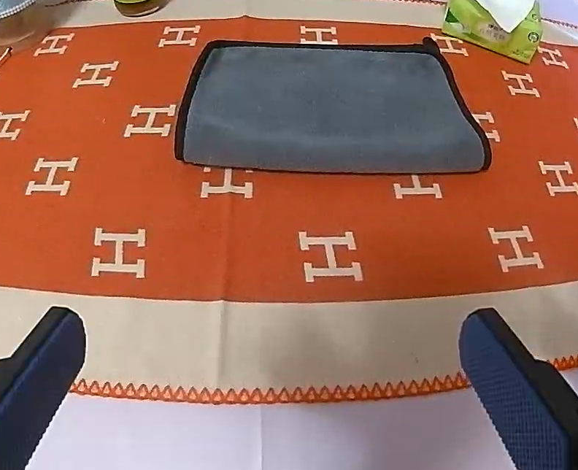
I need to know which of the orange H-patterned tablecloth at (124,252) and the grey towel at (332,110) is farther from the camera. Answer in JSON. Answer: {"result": "grey towel"}
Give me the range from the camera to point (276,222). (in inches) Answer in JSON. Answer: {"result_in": 14.9}
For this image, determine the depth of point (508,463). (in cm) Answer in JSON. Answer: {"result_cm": 28.3}
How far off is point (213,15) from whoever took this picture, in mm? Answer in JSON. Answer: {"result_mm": 530}
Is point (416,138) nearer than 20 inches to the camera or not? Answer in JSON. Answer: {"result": true}
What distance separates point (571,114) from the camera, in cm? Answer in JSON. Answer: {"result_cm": 47.4}
